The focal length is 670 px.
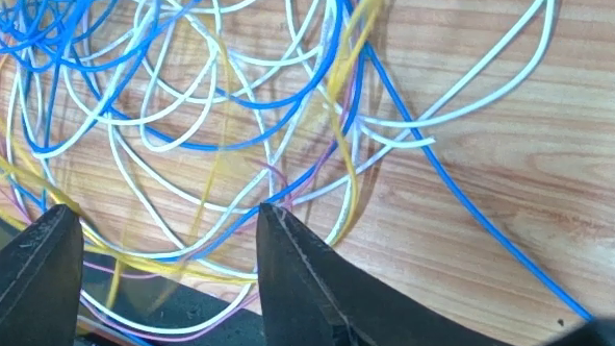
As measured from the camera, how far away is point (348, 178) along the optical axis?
23.2 cm

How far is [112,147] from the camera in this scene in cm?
26.6

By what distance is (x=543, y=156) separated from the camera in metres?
0.214

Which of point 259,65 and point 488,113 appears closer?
point 488,113

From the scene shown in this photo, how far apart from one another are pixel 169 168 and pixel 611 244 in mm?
148

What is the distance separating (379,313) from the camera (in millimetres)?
91

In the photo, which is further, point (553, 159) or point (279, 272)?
point (553, 159)

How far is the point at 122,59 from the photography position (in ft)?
0.838

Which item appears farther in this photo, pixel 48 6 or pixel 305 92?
pixel 48 6

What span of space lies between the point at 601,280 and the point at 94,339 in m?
0.194

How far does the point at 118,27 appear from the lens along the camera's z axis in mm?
261

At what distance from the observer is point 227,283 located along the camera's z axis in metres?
0.252

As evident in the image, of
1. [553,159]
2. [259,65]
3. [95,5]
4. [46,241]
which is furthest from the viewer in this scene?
[95,5]

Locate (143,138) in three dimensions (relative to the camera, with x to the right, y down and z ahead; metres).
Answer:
(-0.066, -0.014, 0.260)

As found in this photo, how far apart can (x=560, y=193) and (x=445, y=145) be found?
34 millimetres

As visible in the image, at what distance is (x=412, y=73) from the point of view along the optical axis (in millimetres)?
225

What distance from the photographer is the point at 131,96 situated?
0.262m

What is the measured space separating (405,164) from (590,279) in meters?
0.060

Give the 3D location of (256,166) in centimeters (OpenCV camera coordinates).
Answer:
(-1.9, -0.3, 24.4)

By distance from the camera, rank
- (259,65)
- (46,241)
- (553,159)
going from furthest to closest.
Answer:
(259,65), (553,159), (46,241)

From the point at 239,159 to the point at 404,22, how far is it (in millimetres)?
74

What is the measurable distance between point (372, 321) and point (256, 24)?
171 millimetres

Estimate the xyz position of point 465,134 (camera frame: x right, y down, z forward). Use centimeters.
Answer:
(4.7, -1.2, 22.1)
